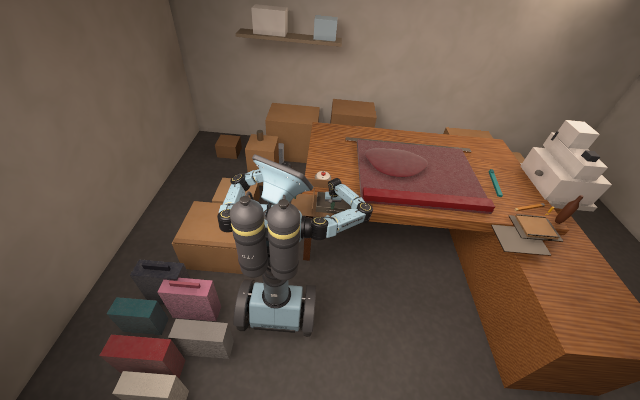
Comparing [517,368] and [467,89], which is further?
[467,89]

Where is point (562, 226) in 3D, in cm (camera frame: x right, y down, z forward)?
(181.3, 19.8, 219.9)

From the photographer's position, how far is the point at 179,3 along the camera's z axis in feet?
10.053

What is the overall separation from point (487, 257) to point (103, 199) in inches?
123.07

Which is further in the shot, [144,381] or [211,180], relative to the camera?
[211,180]

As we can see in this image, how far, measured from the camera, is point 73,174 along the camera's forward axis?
2.063 m

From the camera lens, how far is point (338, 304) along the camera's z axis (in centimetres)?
238.7

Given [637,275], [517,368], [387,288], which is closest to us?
[517,368]

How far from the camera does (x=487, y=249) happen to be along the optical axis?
7.769ft

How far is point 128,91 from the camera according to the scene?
2.559 metres

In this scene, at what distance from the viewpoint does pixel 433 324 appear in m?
2.324

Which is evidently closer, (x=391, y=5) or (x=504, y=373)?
(x=504, y=373)

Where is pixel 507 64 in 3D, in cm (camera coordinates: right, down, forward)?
(210.5, -152.1, 330.1)

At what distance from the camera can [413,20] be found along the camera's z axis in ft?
10.033

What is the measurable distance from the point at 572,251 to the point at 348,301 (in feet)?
5.478

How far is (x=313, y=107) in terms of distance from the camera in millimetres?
3667

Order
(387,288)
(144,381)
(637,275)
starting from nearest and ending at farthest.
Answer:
(144,381), (387,288), (637,275)

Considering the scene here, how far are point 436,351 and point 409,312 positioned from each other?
0.324m

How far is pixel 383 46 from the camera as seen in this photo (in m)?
3.242

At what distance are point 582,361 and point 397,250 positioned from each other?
57.12 inches

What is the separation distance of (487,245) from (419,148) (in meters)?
1.022

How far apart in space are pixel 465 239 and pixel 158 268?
2560mm

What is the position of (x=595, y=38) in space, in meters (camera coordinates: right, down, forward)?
(2.887, -1.693, 3.083)
